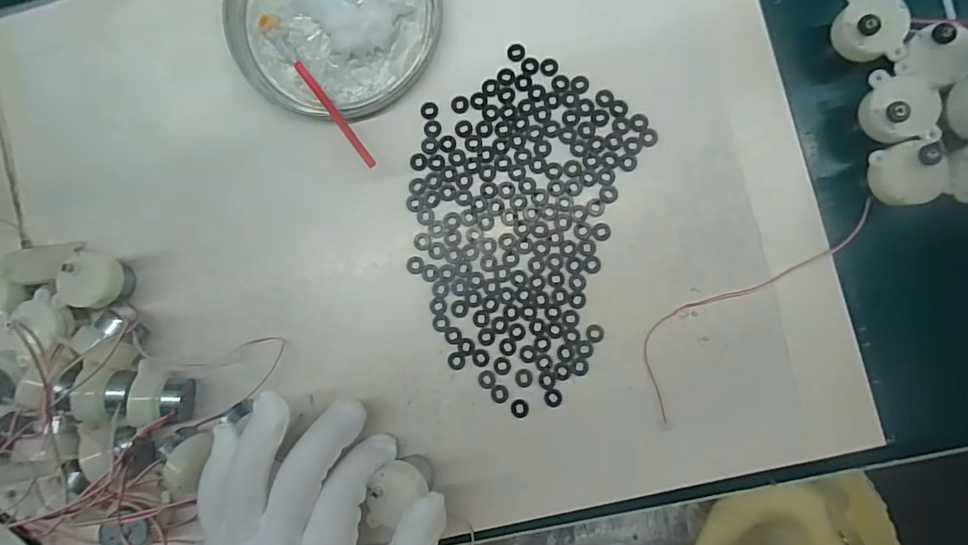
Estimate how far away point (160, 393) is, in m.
0.273
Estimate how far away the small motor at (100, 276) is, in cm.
29.3
